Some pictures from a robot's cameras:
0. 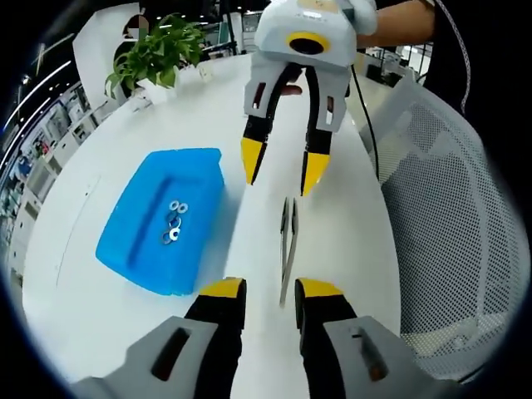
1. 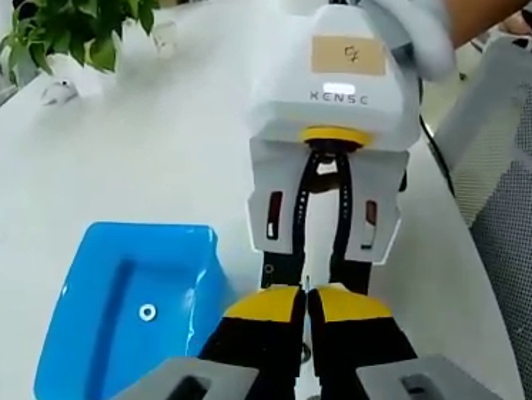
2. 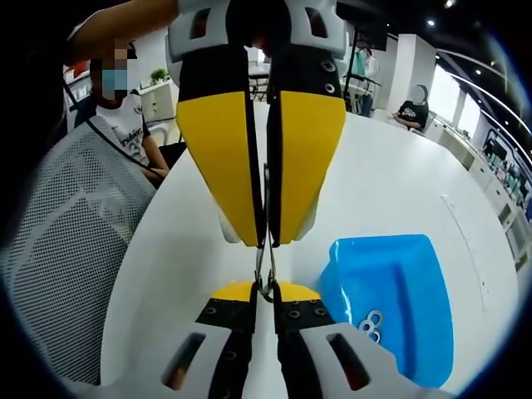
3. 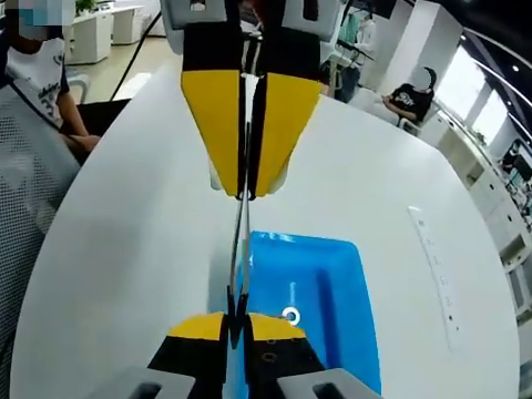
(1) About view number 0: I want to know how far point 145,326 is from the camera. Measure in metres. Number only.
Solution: 0.118
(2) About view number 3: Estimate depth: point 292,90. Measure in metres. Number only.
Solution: 0.077
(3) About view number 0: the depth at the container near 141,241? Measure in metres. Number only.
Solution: 0.178
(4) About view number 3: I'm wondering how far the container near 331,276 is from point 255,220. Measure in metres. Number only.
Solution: 0.112
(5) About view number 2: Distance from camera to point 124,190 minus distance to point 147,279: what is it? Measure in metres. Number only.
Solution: 0.047
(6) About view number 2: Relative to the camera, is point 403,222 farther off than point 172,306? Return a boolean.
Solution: true
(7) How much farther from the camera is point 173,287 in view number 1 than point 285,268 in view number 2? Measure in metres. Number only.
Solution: 0.081
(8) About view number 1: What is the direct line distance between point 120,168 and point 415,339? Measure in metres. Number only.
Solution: 0.385
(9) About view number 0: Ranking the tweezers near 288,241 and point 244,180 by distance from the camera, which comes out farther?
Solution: point 244,180
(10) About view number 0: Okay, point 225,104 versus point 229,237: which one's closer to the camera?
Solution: point 229,237
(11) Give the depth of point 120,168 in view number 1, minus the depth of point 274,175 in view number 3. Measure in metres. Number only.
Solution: 0.289
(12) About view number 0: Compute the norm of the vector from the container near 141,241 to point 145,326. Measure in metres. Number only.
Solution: 0.109
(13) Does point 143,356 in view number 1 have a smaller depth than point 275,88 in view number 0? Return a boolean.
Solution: false
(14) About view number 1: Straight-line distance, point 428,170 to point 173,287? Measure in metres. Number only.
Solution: 0.287
